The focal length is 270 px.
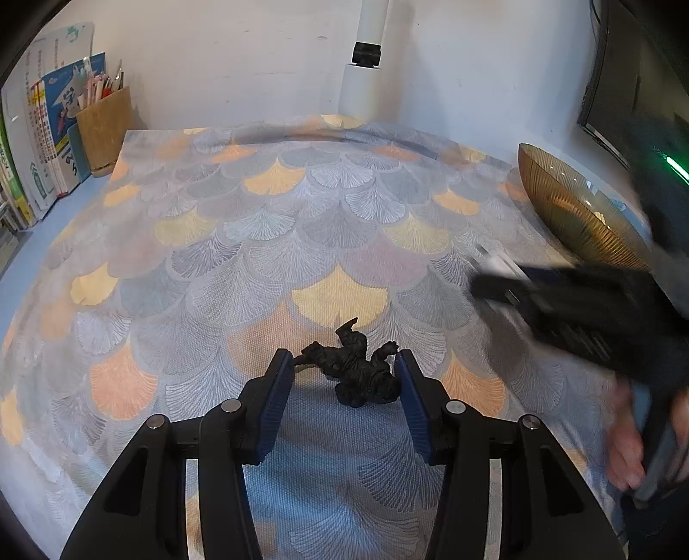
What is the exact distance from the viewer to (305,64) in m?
0.265

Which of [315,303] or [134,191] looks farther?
[134,191]

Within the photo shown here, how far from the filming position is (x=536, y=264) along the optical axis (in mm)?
204

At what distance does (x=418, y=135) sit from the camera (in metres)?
0.279

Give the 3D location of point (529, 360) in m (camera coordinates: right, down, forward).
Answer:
(0.125, 0.048, 0.138)

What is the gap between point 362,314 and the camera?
149 millimetres

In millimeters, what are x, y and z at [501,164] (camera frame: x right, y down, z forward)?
(248, -192, 325)

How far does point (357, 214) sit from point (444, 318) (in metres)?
0.107

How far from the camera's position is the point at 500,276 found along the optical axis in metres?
0.135

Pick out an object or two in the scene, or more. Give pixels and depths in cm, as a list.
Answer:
- black figurine [358, 371]: 11.1 cm
- fan-patterned cloth [327, 241]: 18.4 cm

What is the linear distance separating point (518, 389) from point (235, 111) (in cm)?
45.5

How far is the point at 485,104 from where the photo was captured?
0.988ft

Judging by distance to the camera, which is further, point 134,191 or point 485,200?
point 485,200

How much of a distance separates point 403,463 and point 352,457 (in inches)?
0.94

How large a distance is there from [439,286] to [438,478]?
0.394 ft

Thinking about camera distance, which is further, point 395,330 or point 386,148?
point 386,148

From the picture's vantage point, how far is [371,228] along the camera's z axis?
7.86 inches

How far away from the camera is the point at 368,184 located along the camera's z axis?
22.3 cm
